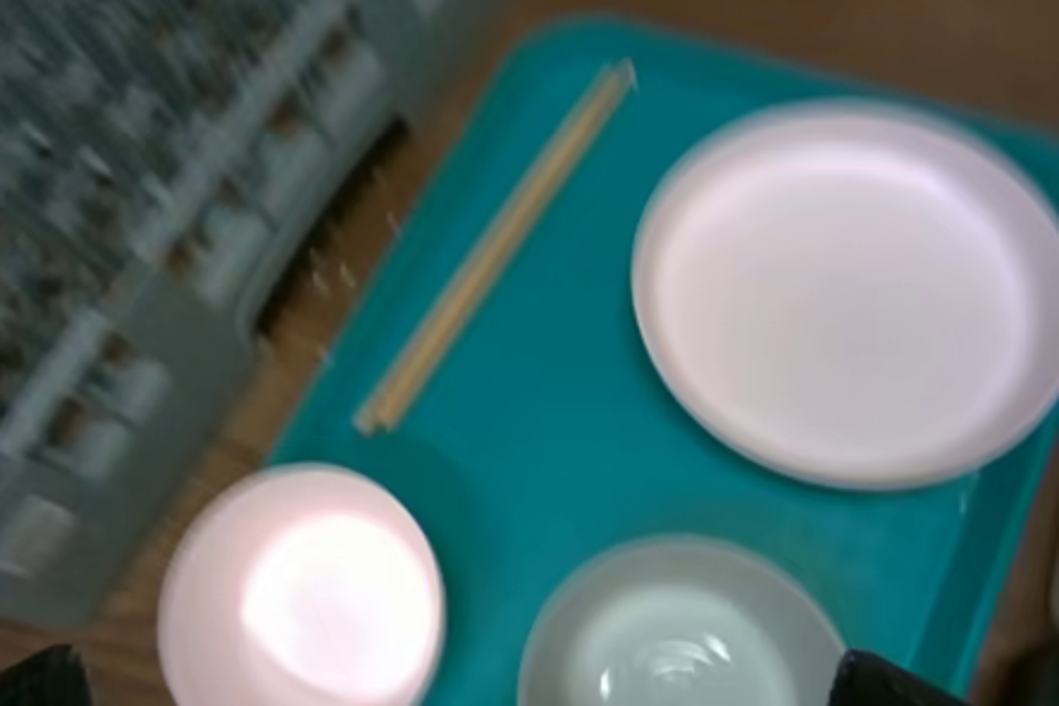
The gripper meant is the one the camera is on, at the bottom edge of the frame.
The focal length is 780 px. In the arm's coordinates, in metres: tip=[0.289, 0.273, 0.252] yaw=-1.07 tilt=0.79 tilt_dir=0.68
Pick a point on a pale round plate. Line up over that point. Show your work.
Pale round plate: at (857, 292)
Spot straight below the gripper: (564, 690)
Error right in the image ≈ 0.142 m
Error up in the image ≈ 0.173 m
Image right, in the arm's axes = (cos(yaw), sin(yaw)) = (cos(-1.07), sin(-1.07)) = (0.480, -0.877)
Image up, in the arm's axes = (-sin(yaw), cos(yaw)) = (0.877, 0.480)
Move = error right × image right + error up × image up = 0.142 × (0.480, -0.877) + 0.173 × (0.877, 0.480) = (0.220, -0.041) m
Goal = tip + move = (0.289, 0.273) + (0.220, -0.041) = (0.509, 0.232) m
Length of the move = √(0.220² + (-0.041)²) = 0.224 m
Lined up already (within 0.02 m)? 0.224 ≥ 0.02, so no
